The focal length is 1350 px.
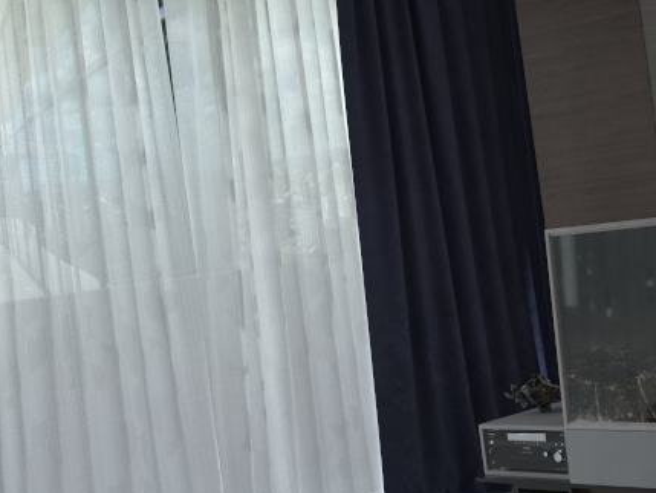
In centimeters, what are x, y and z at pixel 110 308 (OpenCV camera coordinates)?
(-79, 22, 490)

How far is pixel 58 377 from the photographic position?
480 cm

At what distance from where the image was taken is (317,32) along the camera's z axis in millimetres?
5848

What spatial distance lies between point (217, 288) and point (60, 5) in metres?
1.27

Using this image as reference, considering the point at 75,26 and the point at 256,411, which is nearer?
the point at 75,26

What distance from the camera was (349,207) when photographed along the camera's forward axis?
586 centimetres

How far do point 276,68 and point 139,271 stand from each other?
3.78ft

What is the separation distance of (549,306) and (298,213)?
61.3 inches

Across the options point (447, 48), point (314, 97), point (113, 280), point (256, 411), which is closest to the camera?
point (113, 280)

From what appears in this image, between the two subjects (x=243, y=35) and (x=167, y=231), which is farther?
(x=243, y=35)

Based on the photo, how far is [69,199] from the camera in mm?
4918

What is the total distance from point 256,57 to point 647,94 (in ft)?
5.58

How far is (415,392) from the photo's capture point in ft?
19.7

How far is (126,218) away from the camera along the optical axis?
198 inches

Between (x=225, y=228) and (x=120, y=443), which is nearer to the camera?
(x=120, y=443)

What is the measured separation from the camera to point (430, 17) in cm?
629

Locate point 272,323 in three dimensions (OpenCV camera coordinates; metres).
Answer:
(-0.23, 0.31, 5.50)

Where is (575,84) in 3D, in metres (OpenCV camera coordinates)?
(0.86, -0.56, 4.71)

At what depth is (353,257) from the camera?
5.87 meters

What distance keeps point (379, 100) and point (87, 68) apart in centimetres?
149

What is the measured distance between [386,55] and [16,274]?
7.03ft

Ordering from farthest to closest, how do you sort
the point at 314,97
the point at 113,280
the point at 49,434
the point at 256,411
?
the point at 314,97 → the point at 256,411 → the point at 113,280 → the point at 49,434

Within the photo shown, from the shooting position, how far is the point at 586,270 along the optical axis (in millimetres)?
4736
